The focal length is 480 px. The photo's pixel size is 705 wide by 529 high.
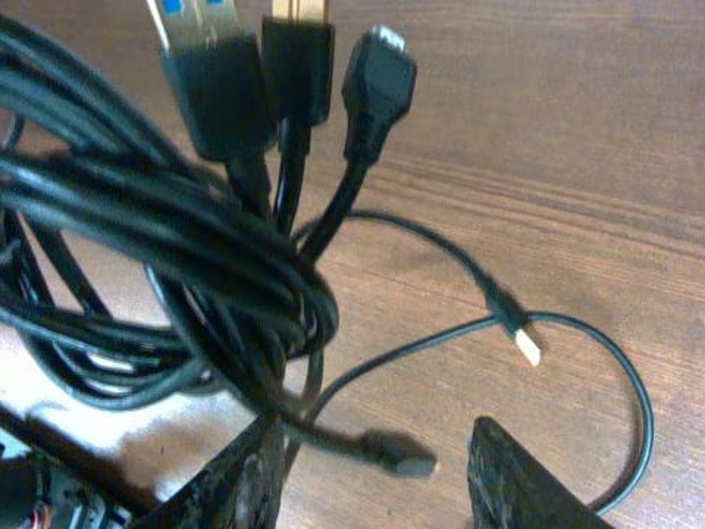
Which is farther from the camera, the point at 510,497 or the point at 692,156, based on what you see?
the point at 692,156

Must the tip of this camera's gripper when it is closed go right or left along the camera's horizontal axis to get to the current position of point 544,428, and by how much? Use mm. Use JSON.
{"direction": "right", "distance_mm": 125}

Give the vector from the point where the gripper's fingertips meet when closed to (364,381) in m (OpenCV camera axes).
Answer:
(0.005, 0.058, 0.284)

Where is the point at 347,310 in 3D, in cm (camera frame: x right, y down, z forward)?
(-0.4, 3.9, 39.9)

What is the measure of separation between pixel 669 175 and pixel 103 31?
69.1cm

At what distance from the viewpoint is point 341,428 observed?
0.377m

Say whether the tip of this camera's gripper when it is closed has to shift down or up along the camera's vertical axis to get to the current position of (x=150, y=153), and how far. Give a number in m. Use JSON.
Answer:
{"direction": "up", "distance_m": 0.059}

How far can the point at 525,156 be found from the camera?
1.205 ft

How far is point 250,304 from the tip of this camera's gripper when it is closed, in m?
0.044

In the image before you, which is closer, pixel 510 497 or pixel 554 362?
pixel 510 497

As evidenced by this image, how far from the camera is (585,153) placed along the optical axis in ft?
1.143

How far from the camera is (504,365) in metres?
0.337

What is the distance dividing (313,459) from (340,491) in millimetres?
32

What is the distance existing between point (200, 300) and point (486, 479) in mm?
74

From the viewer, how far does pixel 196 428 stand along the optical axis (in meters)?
0.434

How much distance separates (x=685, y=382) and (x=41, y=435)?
0.588 m

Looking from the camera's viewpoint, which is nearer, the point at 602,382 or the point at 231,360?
the point at 231,360

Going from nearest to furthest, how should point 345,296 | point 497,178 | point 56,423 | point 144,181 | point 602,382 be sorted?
point 144,181
point 602,382
point 497,178
point 345,296
point 56,423

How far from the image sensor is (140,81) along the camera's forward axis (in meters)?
0.590

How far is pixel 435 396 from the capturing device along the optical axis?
0.353 meters

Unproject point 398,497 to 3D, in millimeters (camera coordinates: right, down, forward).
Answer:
(34, 170, 346)

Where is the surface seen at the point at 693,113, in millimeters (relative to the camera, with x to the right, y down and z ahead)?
(243, -107, 323)

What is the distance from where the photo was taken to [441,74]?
0.417 m

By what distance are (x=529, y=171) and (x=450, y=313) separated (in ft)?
0.416

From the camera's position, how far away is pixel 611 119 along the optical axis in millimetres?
346

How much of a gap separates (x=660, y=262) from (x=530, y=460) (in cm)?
30.1

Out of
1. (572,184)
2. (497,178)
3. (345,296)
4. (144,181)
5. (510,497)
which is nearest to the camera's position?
(510,497)
